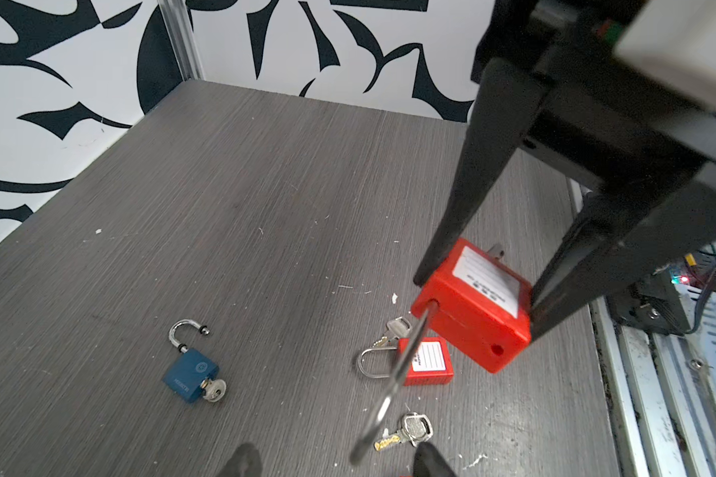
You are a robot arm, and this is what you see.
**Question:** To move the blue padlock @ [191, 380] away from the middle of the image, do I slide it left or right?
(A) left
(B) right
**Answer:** A

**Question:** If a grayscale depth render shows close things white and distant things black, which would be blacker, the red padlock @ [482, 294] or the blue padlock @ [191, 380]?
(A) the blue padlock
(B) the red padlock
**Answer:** A

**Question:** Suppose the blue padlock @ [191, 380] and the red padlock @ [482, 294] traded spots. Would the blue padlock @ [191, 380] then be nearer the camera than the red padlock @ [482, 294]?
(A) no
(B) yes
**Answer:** B

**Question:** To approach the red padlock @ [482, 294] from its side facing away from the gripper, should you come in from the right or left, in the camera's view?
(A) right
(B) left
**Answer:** A

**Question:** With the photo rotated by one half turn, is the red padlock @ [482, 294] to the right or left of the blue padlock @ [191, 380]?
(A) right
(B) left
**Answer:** B

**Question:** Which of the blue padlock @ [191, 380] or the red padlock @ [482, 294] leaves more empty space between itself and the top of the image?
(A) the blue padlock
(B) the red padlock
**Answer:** A

